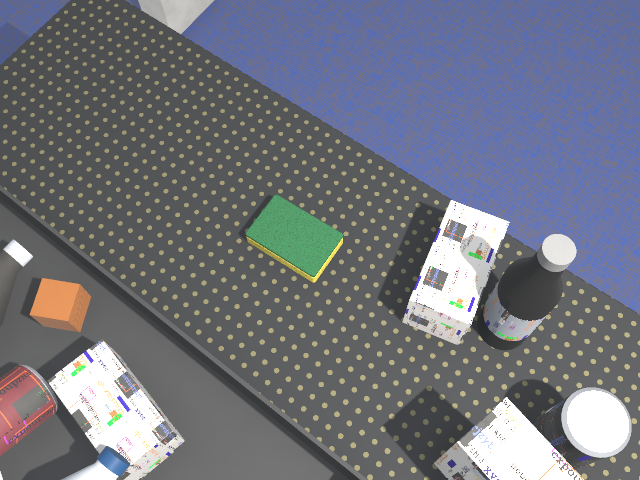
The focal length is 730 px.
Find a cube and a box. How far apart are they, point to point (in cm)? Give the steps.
Cube: at (60, 305), depth ≈ 82.6 cm
Box: at (455, 272), depth ≈ 79.8 cm
Offset across the image ≈ 44.2 cm
Depth offset = 82.6 - 79.8 = 2.8 cm
Straight-line distance = √(offset across the image² + depth offset²) = √(44.2² + 2.8²) = 44.3 cm
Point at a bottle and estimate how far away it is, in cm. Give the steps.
Location: (525, 294)
Opposite edges: (505, 271), (550, 310)
Size in the image = √((550 - 505)² + (310 - 271)²) = 60 px
Physical size ≈ 5.8 cm
Distance = focal length × physical size / size in the image = 730 × 5.8 / 60 = 70.6 cm
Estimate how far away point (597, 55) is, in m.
2.165
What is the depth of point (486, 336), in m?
0.837
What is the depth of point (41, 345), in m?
0.854
